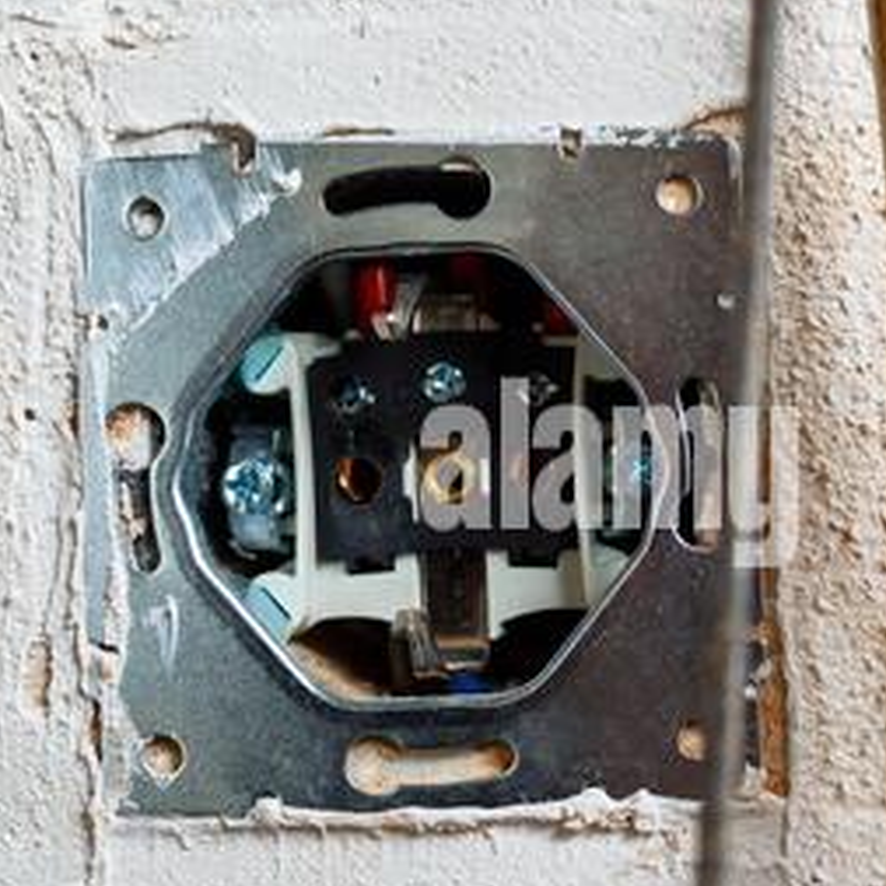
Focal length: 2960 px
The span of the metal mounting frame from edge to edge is 71 mm.
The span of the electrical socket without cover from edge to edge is 71 mm.
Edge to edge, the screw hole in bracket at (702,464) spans 4 mm.
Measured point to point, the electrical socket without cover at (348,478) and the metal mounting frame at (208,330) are 23 mm apart.
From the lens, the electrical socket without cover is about 325 mm away.
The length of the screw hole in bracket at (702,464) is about 18 mm.
